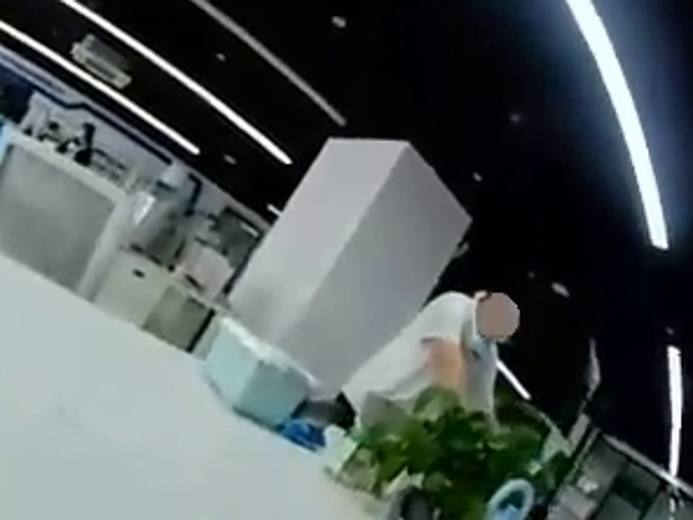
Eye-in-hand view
So how far away from us is pixel x=563, y=151 in this picture in metres? Answer in JSON.
=> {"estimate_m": 3.03}
Give an estimate of the distance between pixel x=129, y=31 and pixel x=303, y=230. Measure in metres. Answer in JSON.
=> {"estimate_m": 2.86}
How far apart, point to point, are pixel x=534, y=305 and pixel x=289, y=322 in metres? Answer in JSON.
=> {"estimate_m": 2.73}
the depth at pixel x=303, y=230 in metres? Answer in JSON.
=> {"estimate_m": 4.17}
How far would I have to move to get from pixel x=563, y=151 to pixel x=314, y=228 in a straight line in metres? Answer in JSON.
=> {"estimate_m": 2.07}
Is the camera more than 2 metres away from pixel x=534, y=305? Answer in JSON.
=> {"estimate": true}
How far from the camera would you say pixel x=129, y=31 is in metres? Answer in JSON.
=> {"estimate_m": 4.48}
